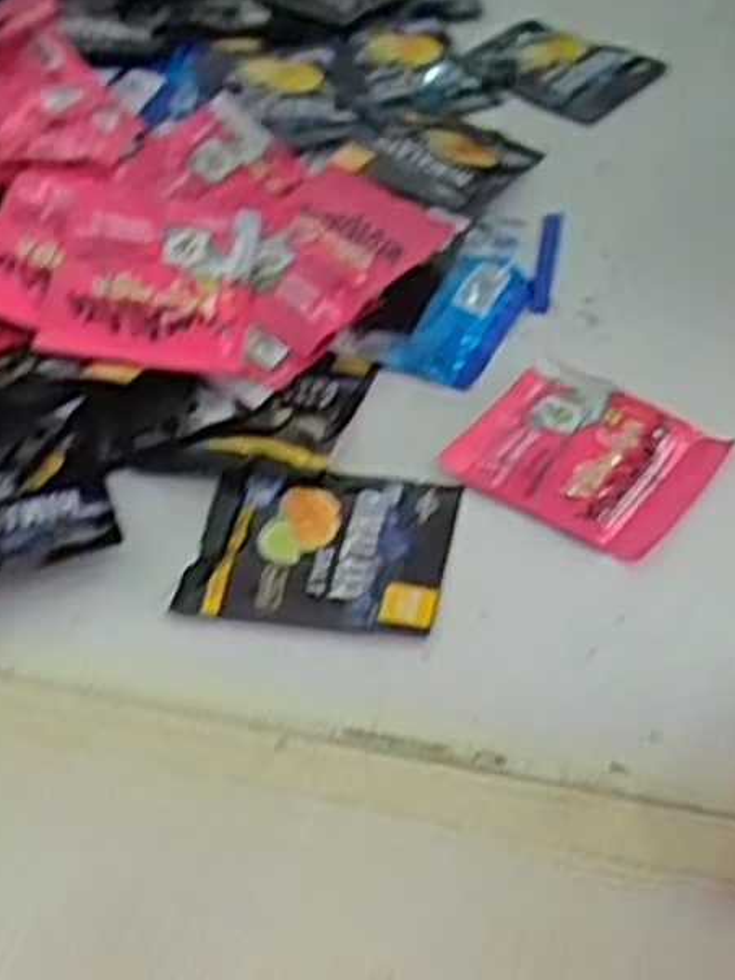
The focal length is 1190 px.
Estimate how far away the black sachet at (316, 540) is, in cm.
50.3
